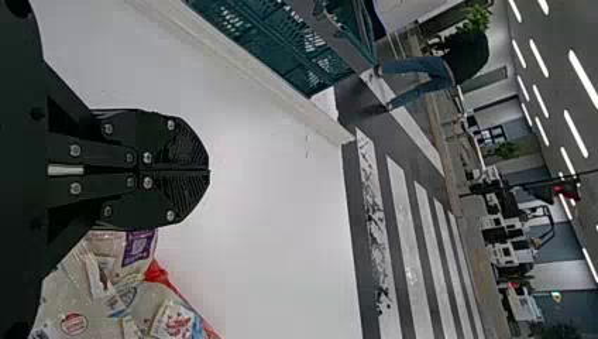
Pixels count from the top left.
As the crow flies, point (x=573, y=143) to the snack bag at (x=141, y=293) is 10.0 m.
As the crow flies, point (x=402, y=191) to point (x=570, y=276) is 11.8 m.
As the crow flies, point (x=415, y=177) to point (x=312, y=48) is 4.1 m.
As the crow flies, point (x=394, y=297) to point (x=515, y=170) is 13.0 m.
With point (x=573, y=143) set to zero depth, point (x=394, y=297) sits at -5.0 m.
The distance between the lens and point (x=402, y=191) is 3.6 m.
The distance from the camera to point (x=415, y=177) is 4.3 m.
